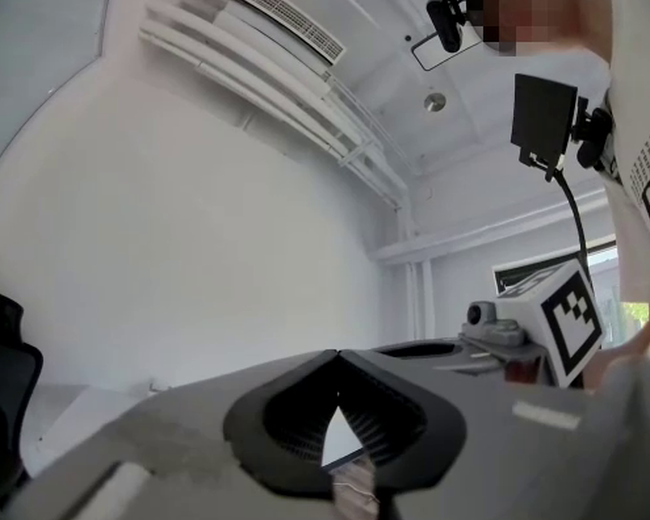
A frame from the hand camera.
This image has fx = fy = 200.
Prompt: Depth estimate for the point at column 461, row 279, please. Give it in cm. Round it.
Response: Roughly 167 centimeters from the viewpoint.

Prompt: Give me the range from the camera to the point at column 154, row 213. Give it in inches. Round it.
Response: Around 35 inches.

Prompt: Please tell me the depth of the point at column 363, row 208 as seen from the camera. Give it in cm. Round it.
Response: I'd say 219 centimeters.

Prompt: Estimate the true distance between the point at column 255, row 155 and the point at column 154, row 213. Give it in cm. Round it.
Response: Roughly 86 centimeters in a straight line.

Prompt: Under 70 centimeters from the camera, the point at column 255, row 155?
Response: no

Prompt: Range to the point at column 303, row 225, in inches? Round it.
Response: Roughly 62 inches from the viewpoint.

